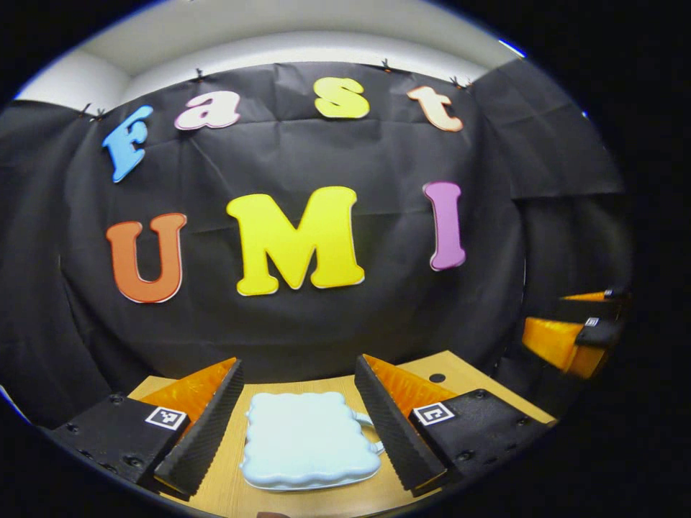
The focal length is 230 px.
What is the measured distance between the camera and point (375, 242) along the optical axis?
1.948ft

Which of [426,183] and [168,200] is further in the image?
[426,183]

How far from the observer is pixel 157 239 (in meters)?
0.476

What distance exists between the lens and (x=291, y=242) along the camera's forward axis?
0.550 metres

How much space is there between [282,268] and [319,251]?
10.4cm

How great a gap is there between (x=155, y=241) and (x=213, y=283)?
0.233m

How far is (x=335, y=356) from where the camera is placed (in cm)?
59.8

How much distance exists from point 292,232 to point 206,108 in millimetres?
593

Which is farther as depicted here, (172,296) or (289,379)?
(289,379)

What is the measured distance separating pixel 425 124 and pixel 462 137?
16.2cm

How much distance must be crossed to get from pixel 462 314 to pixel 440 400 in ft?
2.357

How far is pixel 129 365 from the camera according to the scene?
0.434 metres

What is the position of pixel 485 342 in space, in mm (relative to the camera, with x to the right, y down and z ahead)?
(549, 343, 694)

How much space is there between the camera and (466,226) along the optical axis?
659 mm

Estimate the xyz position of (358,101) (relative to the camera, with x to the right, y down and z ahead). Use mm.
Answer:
(79, -603, 604)

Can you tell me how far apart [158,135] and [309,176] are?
1.887 feet

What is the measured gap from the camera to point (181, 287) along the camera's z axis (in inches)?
19.34

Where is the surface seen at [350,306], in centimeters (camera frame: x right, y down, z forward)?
(1.5, 14.1, 58.5)

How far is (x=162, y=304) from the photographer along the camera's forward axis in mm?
475

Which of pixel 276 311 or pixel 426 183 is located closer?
pixel 276 311

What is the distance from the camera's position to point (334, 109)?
0.587 metres
